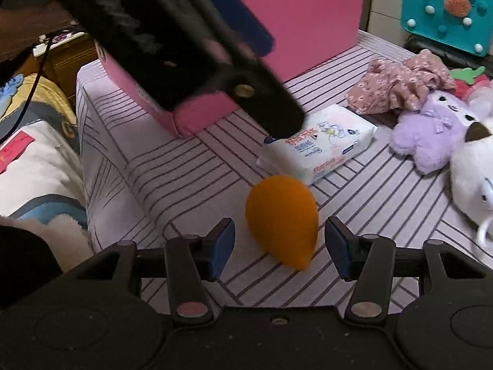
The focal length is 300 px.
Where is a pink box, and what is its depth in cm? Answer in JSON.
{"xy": [308, 2], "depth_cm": 25.1}
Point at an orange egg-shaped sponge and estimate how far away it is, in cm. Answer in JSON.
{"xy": [281, 209], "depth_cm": 14.6}
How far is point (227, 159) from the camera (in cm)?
21.3
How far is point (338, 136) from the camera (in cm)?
20.5
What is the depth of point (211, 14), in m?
0.074
